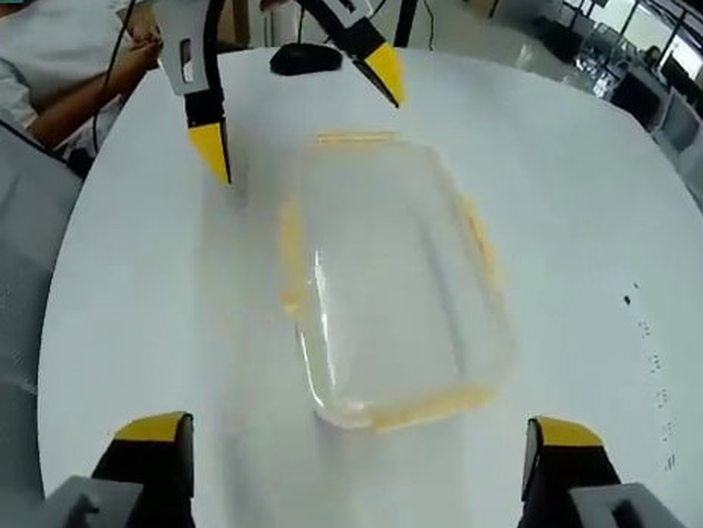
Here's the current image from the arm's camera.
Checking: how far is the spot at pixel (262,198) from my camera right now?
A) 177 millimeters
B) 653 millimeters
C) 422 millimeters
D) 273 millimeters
D) 273 millimeters
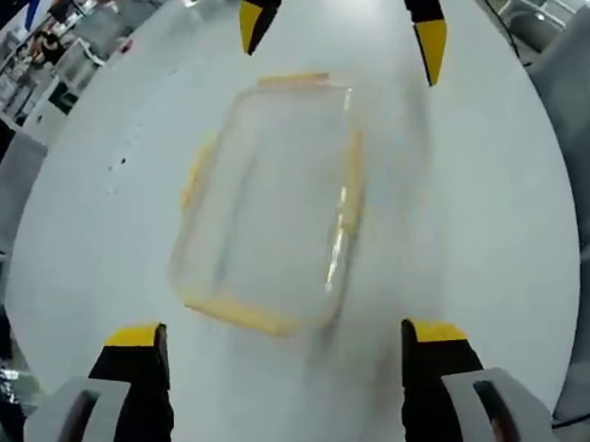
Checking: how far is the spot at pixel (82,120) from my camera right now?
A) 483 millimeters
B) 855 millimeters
A) 483 millimeters
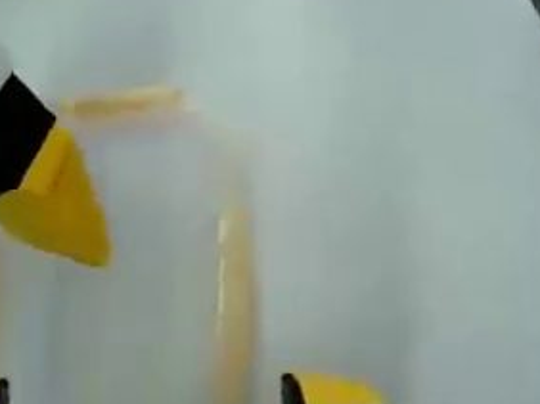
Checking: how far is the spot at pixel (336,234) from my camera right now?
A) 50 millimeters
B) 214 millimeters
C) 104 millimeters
B) 214 millimeters
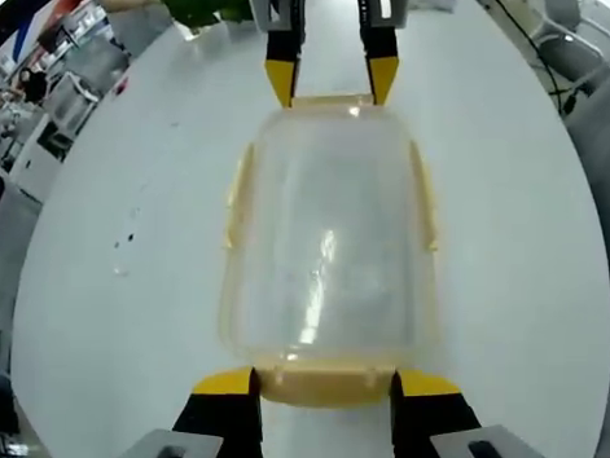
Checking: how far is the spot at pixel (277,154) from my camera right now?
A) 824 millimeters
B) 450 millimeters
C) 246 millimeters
C) 246 millimeters
